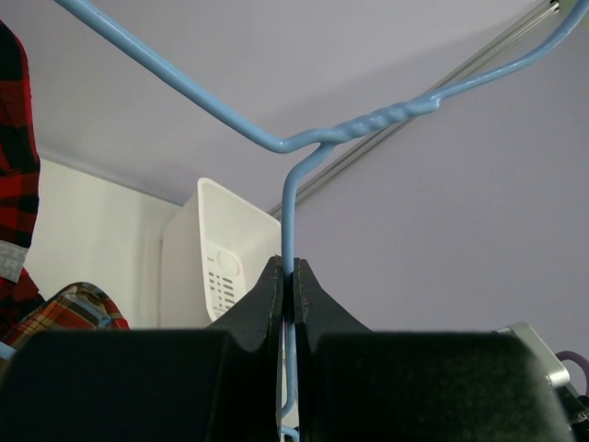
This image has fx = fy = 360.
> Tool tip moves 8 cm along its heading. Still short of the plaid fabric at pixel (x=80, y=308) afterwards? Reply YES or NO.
YES.
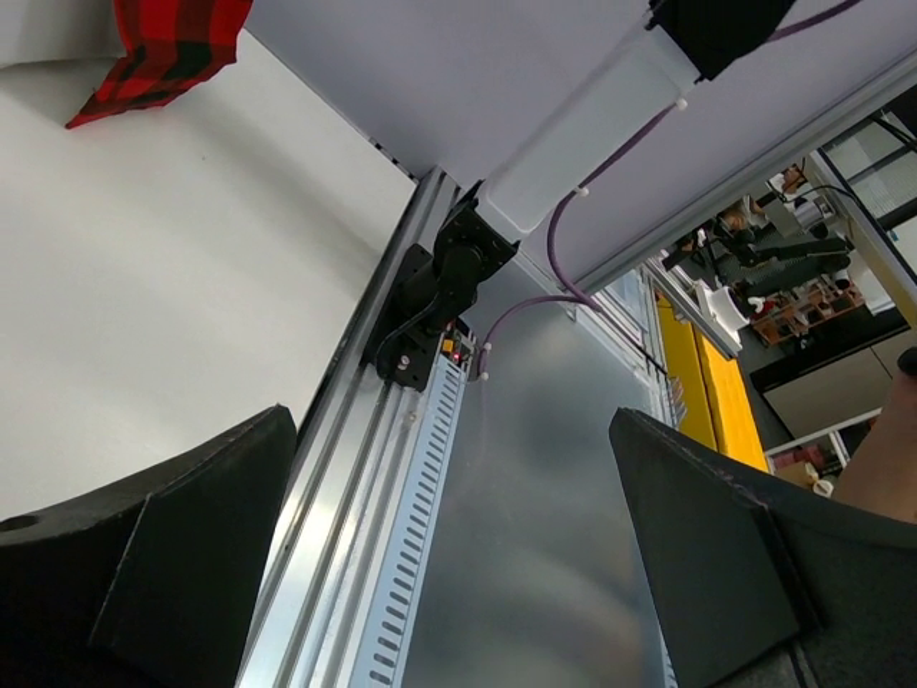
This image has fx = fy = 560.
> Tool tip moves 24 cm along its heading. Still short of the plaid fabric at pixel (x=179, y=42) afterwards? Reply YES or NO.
YES.
